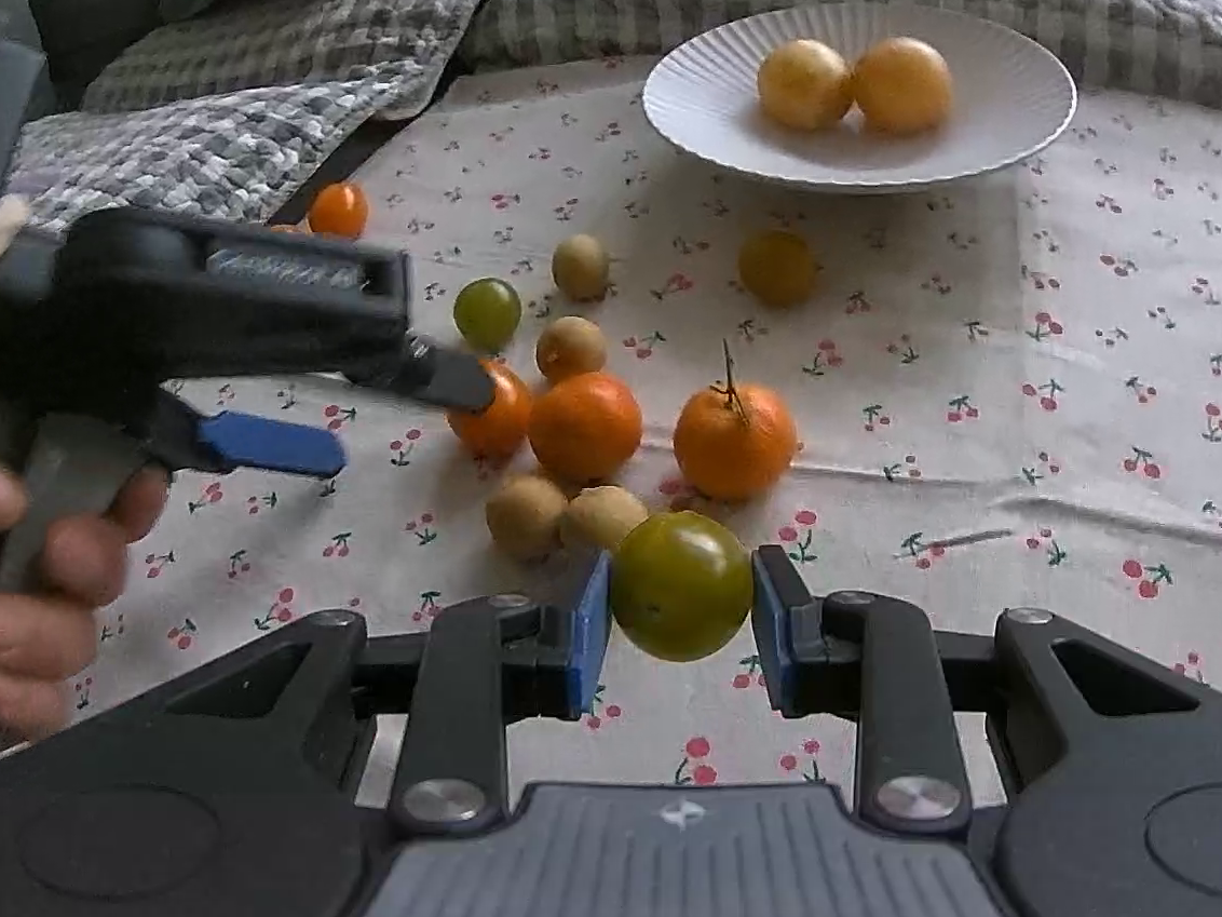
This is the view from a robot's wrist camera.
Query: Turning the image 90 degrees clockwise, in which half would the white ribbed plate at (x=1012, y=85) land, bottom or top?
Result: Bottom
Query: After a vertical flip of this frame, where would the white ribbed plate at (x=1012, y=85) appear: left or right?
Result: Right
